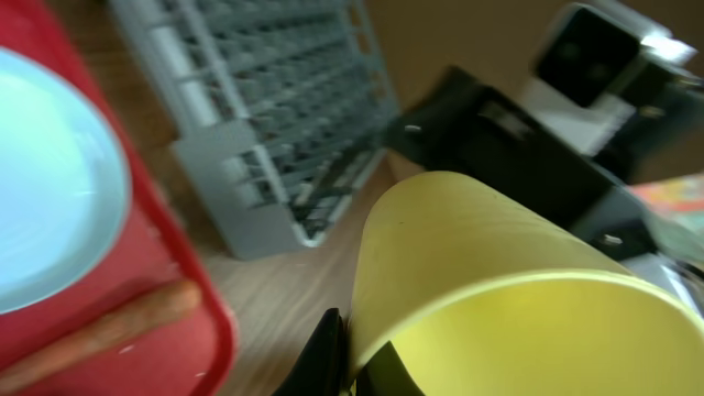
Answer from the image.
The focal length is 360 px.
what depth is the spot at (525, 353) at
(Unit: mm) approximately 114 millimeters
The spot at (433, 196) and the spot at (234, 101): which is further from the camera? the spot at (234, 101)
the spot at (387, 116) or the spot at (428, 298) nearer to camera the spot at (428, 298)
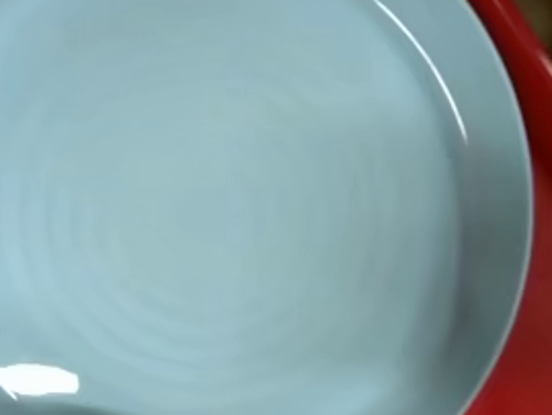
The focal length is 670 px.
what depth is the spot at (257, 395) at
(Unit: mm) approximately 199 millimeters
